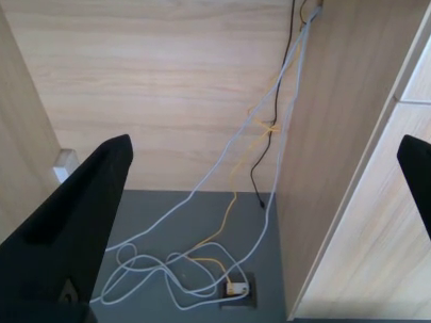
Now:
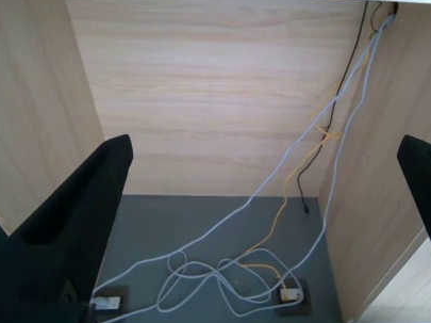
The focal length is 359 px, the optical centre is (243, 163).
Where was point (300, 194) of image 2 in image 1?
[254, 189]
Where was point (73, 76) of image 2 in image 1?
[9, 68]
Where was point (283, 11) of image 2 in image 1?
[213, 3]
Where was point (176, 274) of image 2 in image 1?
[123, 267]
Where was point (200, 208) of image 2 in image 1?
[156, 202]
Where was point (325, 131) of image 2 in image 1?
[268, 125]
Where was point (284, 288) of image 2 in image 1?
[229, 282]
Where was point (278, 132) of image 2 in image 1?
[225, 126]
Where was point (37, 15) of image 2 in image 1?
out of view
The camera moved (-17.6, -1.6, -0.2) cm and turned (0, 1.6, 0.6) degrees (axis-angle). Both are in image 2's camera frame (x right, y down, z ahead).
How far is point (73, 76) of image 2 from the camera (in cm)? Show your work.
Match in image 1: (9, 68)
Lens distortion: small
Corrected for the turn = (9, 68) rotated by (0, -1.6, -0.6) degrees = (-7, 69)
Parallax in x = -7 - 73 = -80 px
Pixels from centre = -7 - 243 = -250 px
Depth = (focal length × move right - pixels from centre × move ahead) / parallax = (359 × (-17.6) - (-250) × (-0.2)) / (-80) = (-6318.4 - 50) / (-80) = -6368.4 / (-80) = 79.6 cm
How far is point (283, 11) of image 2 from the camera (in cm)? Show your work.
Match in image 1: (213, 3)
Lens distortion: small
Corrected for the turn = (213, 3) rotated by (0, -1.6, -0.6) degrees = (201, 3)
Parallax in x = 201 - 283 = -82 px
Pixels from centre = 201 - 243 = -42 px
Depth = (focal length × move right - pixels from centre × move ahead) / parallax = (359 × (-17.6) - (-42) × (-0.2)) / (-82) = (-6318.4 - 8.4) / (-82) = -6326.8 / (-82) = 77.2 cm
